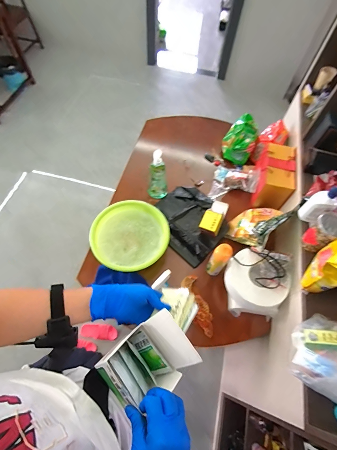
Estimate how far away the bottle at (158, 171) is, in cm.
118.3
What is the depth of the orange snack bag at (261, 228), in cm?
110.0
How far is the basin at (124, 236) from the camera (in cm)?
109.7
